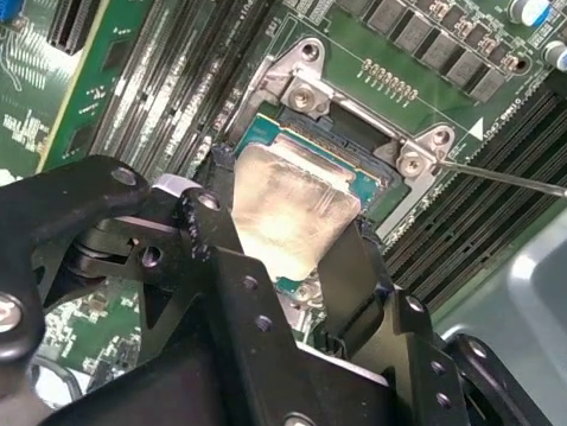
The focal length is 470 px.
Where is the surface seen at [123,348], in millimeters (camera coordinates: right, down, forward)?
(-77, 66, 221)

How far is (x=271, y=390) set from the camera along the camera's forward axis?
6.5cm

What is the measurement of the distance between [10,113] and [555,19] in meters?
0.18

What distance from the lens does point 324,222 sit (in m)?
0.15

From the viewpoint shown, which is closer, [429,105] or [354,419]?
[354,419]

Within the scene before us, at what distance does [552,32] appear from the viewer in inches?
6.05

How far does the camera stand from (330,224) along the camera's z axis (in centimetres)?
15.1

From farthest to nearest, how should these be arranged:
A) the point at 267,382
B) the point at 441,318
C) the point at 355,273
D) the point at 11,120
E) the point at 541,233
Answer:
the point at 441,318 > the point at 541,233 > the point at 11,120 > the point at 355,273 > the point at 267,382

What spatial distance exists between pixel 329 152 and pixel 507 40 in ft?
0.22

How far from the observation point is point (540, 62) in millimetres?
159

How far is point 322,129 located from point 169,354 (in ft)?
0.36

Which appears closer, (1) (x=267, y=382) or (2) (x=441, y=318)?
(1) (x=267, y=382)

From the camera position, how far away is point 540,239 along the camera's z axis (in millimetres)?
194

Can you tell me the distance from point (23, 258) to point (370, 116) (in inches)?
4.83

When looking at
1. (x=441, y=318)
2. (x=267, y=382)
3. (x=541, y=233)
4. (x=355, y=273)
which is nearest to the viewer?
(x=267, y=382)

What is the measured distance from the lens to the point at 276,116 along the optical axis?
0.16 meters

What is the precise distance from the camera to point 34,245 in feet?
0.24

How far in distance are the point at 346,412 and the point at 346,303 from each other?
0.183 feet

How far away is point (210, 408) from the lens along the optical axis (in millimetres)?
65

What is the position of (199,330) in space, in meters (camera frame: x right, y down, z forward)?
(-0.015, 0.021, 0.082)

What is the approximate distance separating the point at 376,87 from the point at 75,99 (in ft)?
0.31

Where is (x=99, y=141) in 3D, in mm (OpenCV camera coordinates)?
(-64, -25, 162)

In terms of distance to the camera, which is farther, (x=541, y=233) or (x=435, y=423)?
(x=541, y=233)
